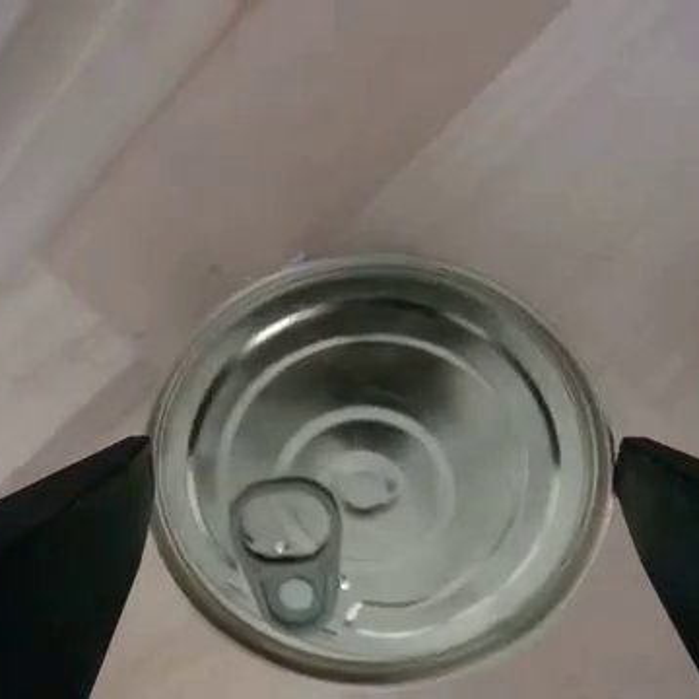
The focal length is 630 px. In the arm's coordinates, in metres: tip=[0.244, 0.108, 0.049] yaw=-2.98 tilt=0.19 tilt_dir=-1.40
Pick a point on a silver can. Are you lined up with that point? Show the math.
Silver can: at (381, 466)
Going straight down, the gripper lands at: (365, 422)
Offset right in the picture ≈ 0.003 m
Offset up in the picture ≈ -0.010 m
Picture right, in the arm's axes = (cos(yaw), sin(yaw)) = (cos(-2.98), sin(-2.98)) = (-0.987, -0.161)
Picture up, in the arm's axes = (-sin(yaw), cos(yaw)) = (0.161, -0.987)
Move = offset right × picture right + offset up × picture up = 0.003 × (-0.987, -0.161) + (-0.010) × (0.161, -0.987) = (-0.005, 0.009) m
Target = tip + move = (0.244, 0.108) + (-0.005, 0.009) = (0.239, 0.117) m
Length of the move = √((-0.005)² + 0.009²) = 0.010 m
Lined up (within 0.02 m)? 0.010 < 0.02, so yes
